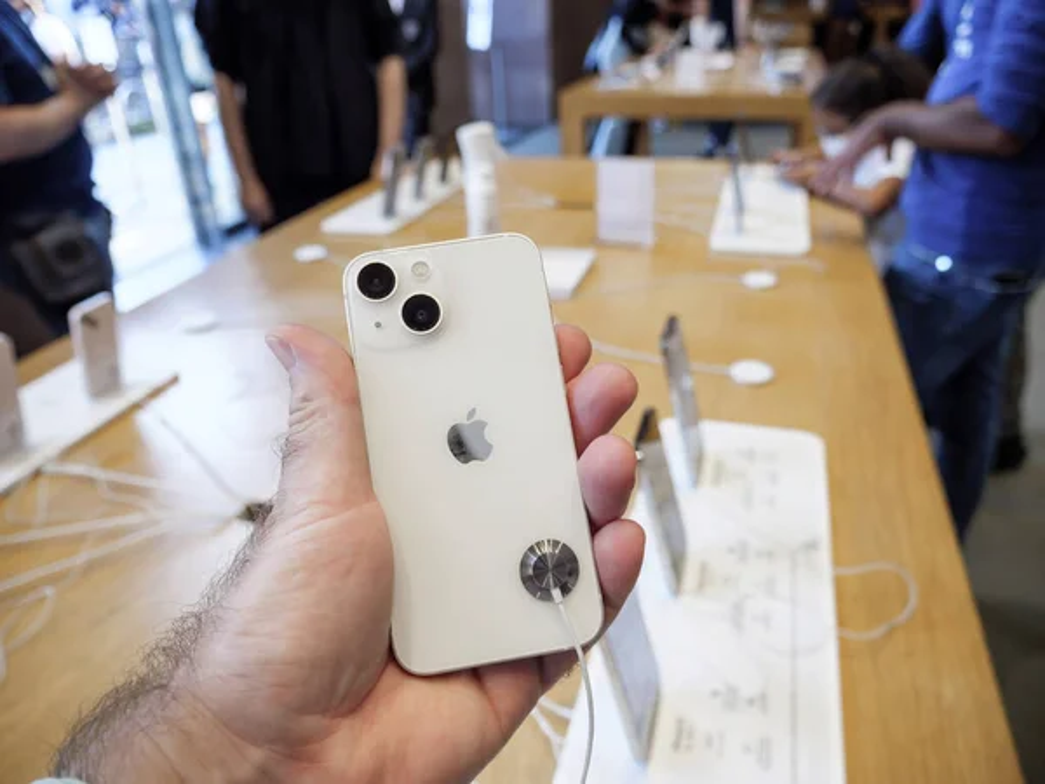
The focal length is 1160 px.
max dimension of the white iphone seen at (471, 452):
13.2 cm.
the white iphone seen at (471, 452) span across:
6.3 cm.
